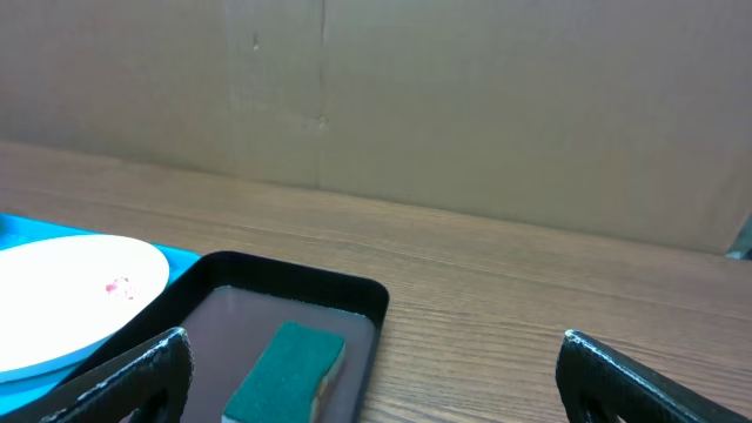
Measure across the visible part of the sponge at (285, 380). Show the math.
True span ≈ 5.3 cm
Edge pixels: (255, 366), (321, 398)
Span in pixels = sqrt((321 - 255)^2 + (398 - 366)^2) = 73 px
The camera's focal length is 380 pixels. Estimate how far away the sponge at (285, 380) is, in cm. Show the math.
Distance = focal length * true span / span in pixels = 380 * 5.3 / 73 = 27.6 cm
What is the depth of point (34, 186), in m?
0.557
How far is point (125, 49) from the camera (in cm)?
60.8
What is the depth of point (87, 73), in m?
0.642
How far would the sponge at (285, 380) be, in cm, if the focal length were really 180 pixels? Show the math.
Distance = focal length * true span / span in pixels = 180 * 5.3 / 73 = 13.1 cm
